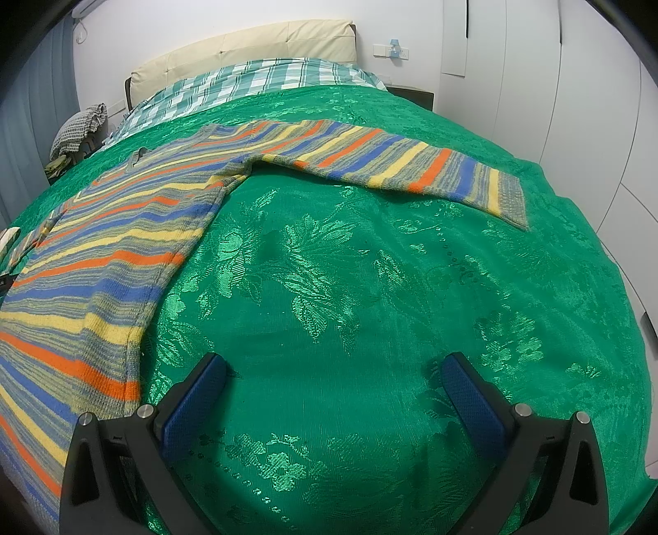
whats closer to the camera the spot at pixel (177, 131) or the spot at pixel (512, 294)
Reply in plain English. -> Of the spot at pixel (512, 294) and the spot at pixel (177, 131), the one nearer the lens is the spot at pixel (512, 294).
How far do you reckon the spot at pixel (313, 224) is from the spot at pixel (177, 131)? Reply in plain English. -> Measured in 3D, the distance from the spot at pixel (313, 224) to the spot at pixel (177, 131) is 22 inches.
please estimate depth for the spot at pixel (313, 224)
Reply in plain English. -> Looking through the camera, the spot at pixel (313, 224) is about 6 inches away.
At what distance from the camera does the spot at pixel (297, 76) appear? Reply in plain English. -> The estimated depth of the spot at pixel (297, 76) from the camera is 36 inches.
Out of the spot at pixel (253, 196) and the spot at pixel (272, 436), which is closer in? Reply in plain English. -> Weighing the spot at pixel (253, 196) against the spot at pixel (272, 436) for camera distance, the nearer is the spot at pixel (272, 436).
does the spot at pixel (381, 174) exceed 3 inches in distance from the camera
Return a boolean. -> true
